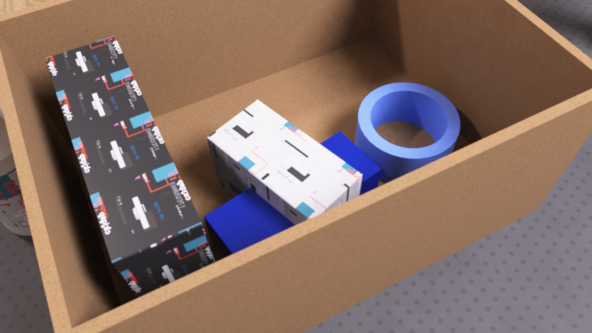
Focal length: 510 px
As the crow flies, the box @ x=127, y=169 to the point at x=17, y=194 is 152 millimetres.
The camera sees the box @ x=127, y=169 at a depth of 359 millimetres.
The actual distance between the point at x=108, y=146 and the point at x=79, y=74 is close to 85 millimetres.
Along the camera's viewing axis, the point at x=108, y=146 is 372 millimetres out.
Given the point at x=191, y=298 and the point at x=285, y=55, the farther one from the lens is the point at x=285, y=55.
